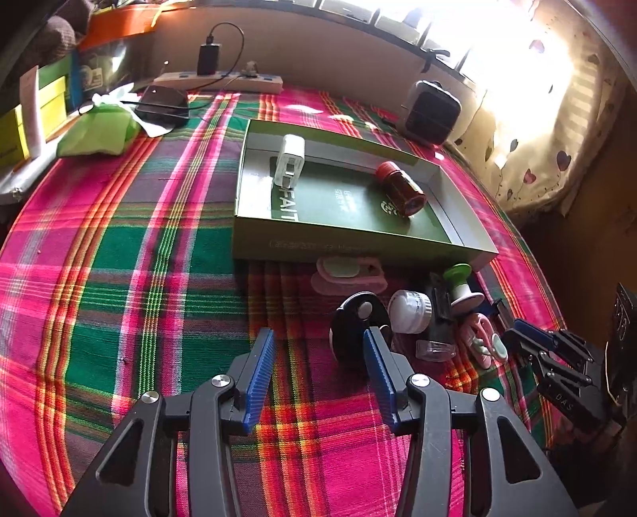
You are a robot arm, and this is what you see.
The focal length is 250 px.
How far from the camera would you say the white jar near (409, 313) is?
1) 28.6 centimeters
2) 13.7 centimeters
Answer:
2
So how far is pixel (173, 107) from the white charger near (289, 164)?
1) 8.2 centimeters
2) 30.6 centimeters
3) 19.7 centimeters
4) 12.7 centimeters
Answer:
3
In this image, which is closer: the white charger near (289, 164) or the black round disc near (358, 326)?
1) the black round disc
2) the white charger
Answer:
1
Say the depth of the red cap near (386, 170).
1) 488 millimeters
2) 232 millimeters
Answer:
2
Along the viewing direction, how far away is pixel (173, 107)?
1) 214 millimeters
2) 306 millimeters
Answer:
1
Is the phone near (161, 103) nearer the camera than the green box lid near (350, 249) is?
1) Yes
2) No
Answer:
2
